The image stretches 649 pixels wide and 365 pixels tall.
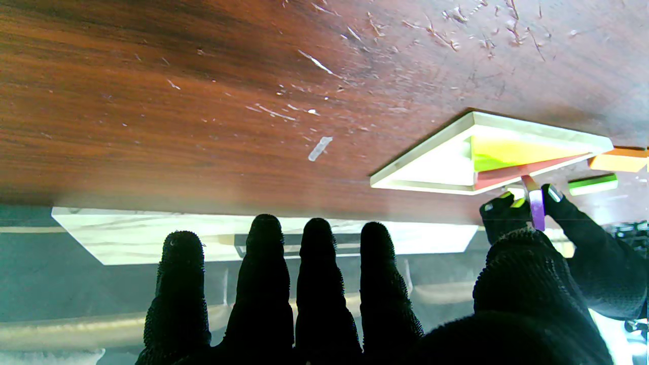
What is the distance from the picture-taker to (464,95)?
0.183 meters

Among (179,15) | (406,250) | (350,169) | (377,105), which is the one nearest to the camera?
(179,15)

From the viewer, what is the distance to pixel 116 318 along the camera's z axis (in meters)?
0.470

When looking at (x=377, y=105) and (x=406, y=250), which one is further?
(x=406, y=250)

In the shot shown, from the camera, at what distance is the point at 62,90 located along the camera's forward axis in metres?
0.170

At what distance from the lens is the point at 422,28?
0.131m

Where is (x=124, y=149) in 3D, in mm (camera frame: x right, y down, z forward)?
(-182, -32, 256)

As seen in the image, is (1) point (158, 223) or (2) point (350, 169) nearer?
(2) point (350, 169)

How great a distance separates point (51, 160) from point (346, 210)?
1.417 feet

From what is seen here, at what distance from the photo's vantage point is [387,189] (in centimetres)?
40.5

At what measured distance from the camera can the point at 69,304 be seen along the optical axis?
1.486 ft

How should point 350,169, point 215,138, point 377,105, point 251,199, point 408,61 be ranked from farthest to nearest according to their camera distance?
point 251,199, point 350,169, point 215,138, point 377,105, point 408,61

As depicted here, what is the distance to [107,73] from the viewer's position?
156 millimetres

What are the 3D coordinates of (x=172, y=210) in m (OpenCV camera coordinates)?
(-0.282, 0.050, 0.527)

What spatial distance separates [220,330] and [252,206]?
241 millimetres

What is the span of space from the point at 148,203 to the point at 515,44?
1.684 feet

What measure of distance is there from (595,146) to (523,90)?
0.130 meters

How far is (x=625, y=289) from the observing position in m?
0.210

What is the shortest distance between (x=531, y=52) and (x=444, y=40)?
0.050 meters

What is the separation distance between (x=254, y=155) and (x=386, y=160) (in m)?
0.136

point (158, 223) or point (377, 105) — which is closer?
point (377, 105)

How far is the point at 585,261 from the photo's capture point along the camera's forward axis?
0.225 m

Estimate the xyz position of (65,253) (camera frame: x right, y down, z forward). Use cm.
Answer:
(-43.9, 11.8, 46.9)
